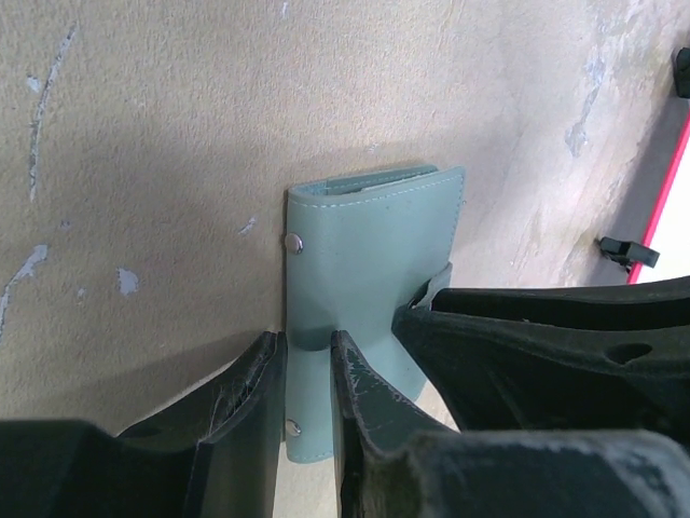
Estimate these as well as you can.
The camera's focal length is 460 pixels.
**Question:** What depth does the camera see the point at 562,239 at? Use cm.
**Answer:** It's 32.4 cm away.

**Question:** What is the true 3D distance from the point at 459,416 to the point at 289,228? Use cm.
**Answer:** Somewhere around 8.4 cm.

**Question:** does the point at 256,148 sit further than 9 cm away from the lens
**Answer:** yes

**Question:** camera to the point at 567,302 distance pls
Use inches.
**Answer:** I'd say 5.7 in.

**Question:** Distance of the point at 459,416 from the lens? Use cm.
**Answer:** Close to 15.6 cm.

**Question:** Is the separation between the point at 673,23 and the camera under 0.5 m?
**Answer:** yes

